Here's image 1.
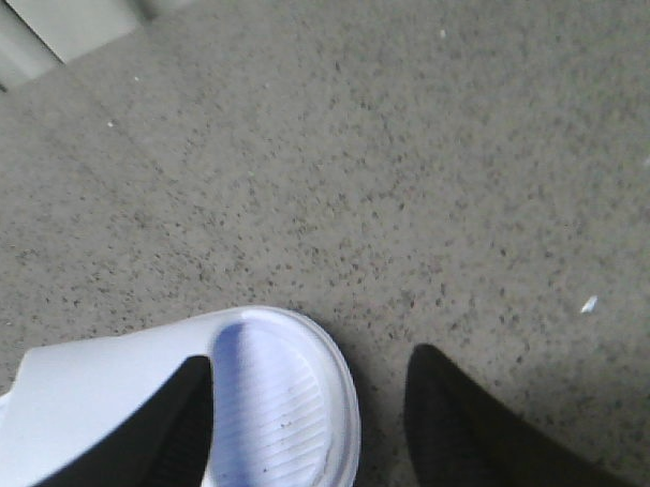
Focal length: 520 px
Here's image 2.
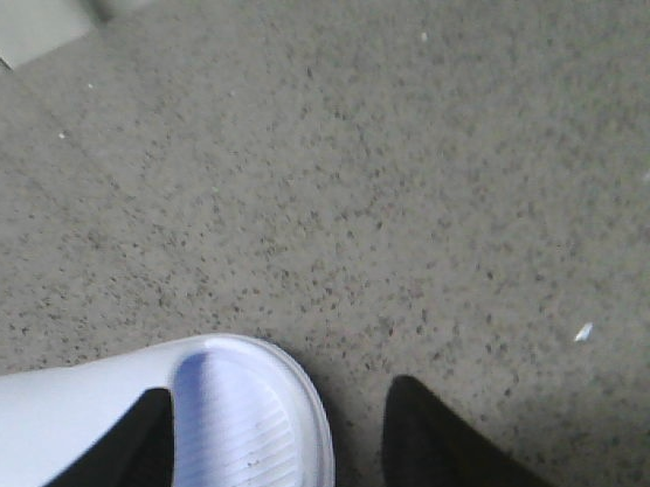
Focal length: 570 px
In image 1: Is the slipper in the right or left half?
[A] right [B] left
[B]
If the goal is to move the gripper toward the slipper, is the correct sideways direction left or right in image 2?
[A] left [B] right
[A]
